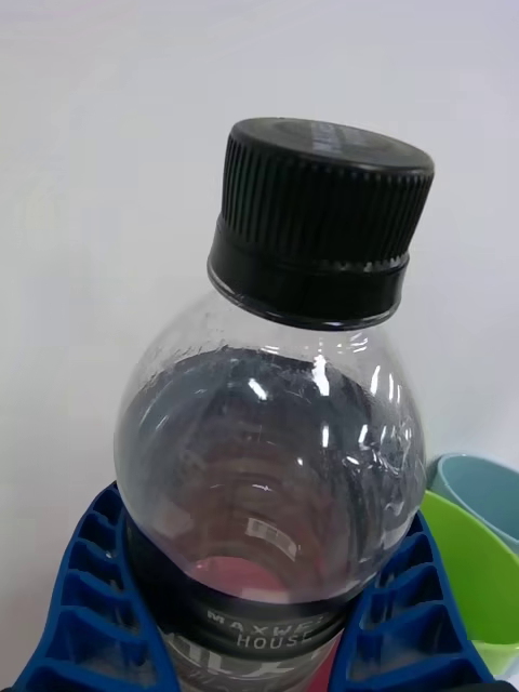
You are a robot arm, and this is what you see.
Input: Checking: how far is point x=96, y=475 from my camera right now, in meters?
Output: 0.252 meters
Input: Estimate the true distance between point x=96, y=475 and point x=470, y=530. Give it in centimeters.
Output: 33.1 centimeters
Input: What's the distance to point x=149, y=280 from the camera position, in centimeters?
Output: 22.1 centimeters
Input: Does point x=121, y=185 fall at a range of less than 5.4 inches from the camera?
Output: no
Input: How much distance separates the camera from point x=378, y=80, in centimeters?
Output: 24.5 centimeters
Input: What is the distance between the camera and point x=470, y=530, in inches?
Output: 15.1 inches
